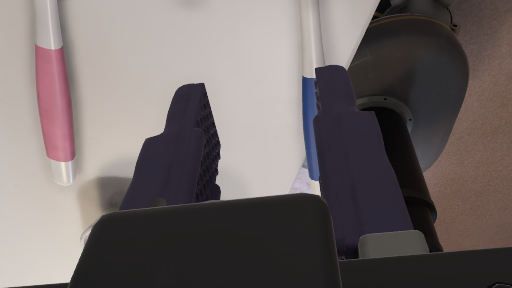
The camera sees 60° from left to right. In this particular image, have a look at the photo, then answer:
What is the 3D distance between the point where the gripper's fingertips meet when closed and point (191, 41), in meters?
0.056

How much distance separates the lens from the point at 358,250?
0.088 m

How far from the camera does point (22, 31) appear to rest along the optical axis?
0.619 feet

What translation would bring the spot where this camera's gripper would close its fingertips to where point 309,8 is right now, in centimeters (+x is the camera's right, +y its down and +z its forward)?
(1.8, -4.0, 1.6)

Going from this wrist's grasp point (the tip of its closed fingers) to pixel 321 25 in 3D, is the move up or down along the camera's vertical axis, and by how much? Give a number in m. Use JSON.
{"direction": "up", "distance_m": 0.037}

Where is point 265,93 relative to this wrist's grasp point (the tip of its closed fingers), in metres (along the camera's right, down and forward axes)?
(0.001, -0.012, 0.055)

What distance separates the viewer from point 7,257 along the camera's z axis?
0.322 m

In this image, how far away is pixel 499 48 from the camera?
46.84 inches

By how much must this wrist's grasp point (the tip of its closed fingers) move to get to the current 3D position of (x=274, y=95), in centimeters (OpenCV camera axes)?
(0.6, -1.1, 5.5)

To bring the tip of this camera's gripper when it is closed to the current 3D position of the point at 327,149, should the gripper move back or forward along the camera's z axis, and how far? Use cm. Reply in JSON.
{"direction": "back", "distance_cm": 4.5}

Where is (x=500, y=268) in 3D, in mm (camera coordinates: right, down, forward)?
(37, 19, 67)

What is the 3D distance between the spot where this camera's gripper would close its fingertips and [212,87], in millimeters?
59

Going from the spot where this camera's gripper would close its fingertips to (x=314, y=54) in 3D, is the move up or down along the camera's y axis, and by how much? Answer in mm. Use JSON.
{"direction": "up", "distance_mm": 25}

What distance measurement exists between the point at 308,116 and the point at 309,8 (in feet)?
0.177

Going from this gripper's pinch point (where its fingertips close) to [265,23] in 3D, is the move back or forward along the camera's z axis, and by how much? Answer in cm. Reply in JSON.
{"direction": "forward", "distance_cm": 2.8}

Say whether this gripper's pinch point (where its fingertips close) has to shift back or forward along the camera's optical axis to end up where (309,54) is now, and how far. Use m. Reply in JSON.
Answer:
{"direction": "forward", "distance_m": 0.030}

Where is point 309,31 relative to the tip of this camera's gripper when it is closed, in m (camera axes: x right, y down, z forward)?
(0.019, -0.033, 0.023)

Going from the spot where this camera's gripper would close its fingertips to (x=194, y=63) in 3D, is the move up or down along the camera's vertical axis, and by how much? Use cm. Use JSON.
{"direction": "up", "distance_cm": 2.4}
